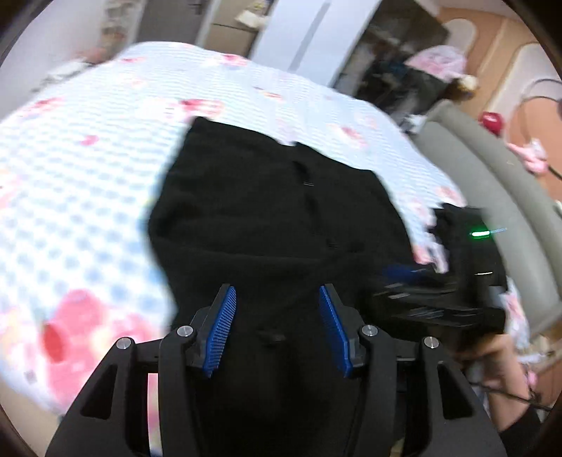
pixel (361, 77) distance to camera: 1.52 m
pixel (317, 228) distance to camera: 0.31 m
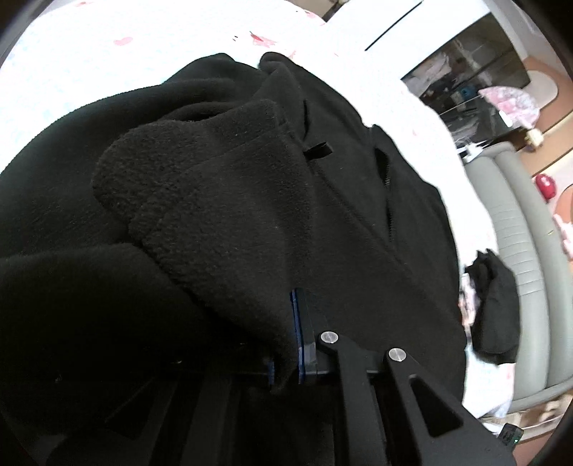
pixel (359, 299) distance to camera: 0.17 m
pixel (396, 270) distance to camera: 0.20 m
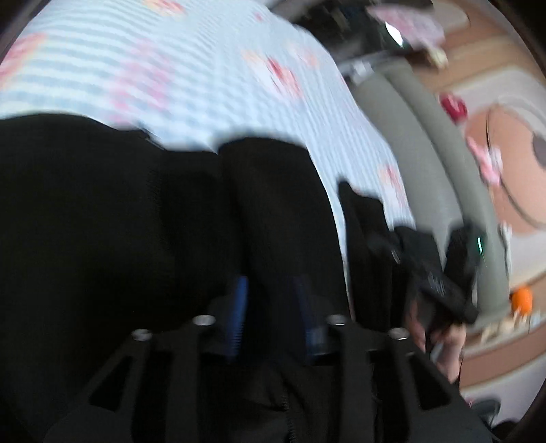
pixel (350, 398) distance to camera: 0.04 m
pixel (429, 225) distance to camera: 0.84 m
